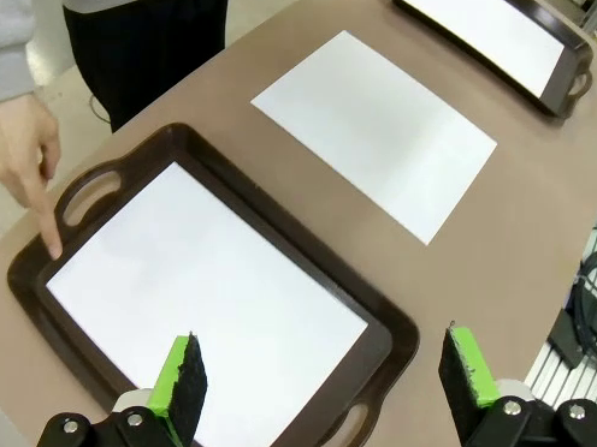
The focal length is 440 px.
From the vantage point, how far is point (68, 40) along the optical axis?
1699 millimetres

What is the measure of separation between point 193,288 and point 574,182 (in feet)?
1.92

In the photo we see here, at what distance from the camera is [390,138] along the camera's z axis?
1.872 ft

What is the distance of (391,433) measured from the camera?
43.2 centimetres

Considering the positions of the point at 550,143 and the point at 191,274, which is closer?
the point at 191,274

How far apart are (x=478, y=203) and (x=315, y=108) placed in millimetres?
256

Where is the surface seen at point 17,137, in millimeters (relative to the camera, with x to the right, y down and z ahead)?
(-265, -78, 343)

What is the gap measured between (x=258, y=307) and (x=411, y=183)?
0.25 m

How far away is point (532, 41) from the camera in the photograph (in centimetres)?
69.7

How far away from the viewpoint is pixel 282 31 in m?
0.62

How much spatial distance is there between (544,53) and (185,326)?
2.526 feet

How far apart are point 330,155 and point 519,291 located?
30.6cm

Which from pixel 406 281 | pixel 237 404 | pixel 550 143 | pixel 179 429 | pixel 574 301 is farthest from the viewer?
pixel 574 301

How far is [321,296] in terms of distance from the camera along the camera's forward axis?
0.47m

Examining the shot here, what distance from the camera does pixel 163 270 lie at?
463mm

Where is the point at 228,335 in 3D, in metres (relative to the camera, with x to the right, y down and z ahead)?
(-0.075, 0.119, 0.446)

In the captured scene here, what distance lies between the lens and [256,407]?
1.386 ft

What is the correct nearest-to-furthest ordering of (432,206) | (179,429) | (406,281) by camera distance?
(179,429) → (406,281) → (432,206)

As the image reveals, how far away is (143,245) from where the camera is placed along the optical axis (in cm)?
47.0

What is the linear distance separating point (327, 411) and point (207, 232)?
23.8cm

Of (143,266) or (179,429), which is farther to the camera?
(143,266)

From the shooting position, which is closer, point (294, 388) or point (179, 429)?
point (179, 429)

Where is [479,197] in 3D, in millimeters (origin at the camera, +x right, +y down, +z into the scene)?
(246, -34, 555)
